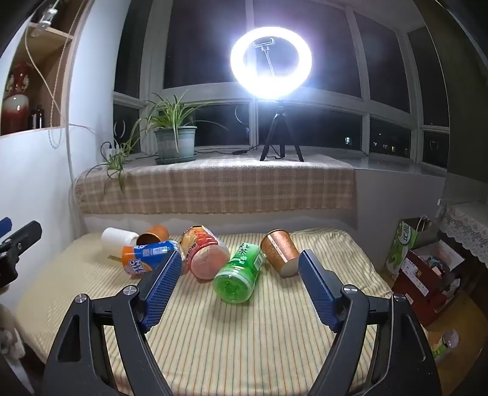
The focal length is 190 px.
I'm curious how wide the copper cup at 280,250 is.
Approximately 5.9 cm.
What distance is the white cup at 114,238 from the camera at?
The depth is 36.4 cm.
As seen in the photo, which lies farther from the camera: the tripod at 280,118 or the copper cup at 280,250?
I'd go with the tripod.
